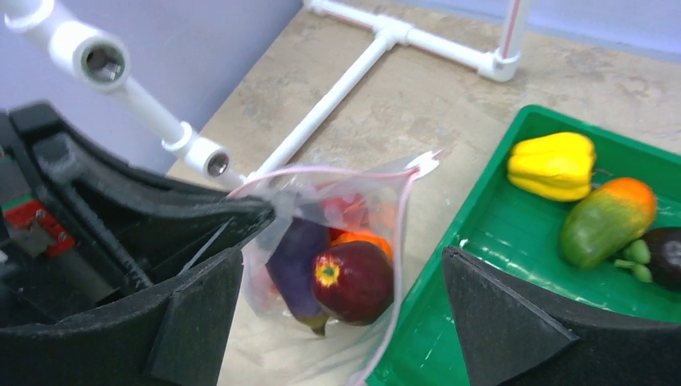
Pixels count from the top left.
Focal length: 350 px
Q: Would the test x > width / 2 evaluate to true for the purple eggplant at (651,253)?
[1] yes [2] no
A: 1
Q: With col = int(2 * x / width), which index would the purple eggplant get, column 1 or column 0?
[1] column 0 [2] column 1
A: 2
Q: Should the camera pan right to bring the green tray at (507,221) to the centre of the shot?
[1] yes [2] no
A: 1
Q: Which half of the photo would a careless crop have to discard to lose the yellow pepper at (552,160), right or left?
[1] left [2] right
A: 2
